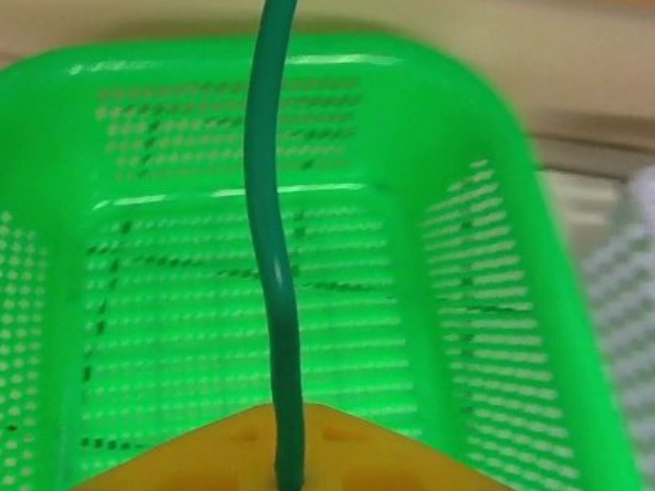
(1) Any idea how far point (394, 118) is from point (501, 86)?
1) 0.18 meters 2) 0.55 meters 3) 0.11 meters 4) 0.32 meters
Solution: 3
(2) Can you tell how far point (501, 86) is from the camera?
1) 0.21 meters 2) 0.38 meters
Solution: 2
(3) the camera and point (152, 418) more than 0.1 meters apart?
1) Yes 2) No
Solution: 1
